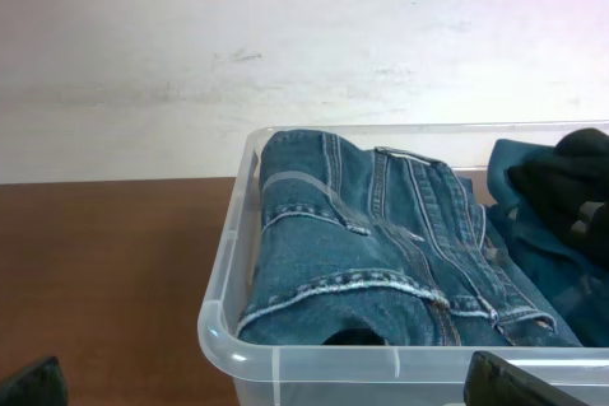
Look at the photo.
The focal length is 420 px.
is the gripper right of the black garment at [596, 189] no
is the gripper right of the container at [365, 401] no
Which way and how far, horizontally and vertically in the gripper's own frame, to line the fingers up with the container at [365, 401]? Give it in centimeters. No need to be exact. Move the gripper 4 centimeters right and 8 centimeters down.
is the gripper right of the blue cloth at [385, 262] no
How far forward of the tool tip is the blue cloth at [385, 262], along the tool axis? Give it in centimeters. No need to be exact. 10 centimeters in the pointing direction.
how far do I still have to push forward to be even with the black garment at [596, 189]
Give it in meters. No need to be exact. 0.21 meters in the pointing direction.
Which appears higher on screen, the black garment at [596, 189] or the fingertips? The black garment at [596, 189] is higher in the image.
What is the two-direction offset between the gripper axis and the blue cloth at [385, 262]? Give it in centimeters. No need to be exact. Go 6 centimeters right and 3 centimeters down.
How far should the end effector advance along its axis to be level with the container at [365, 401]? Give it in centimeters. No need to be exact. Roughly 6 centimeters.
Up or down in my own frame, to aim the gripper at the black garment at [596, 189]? The gripper should go down.
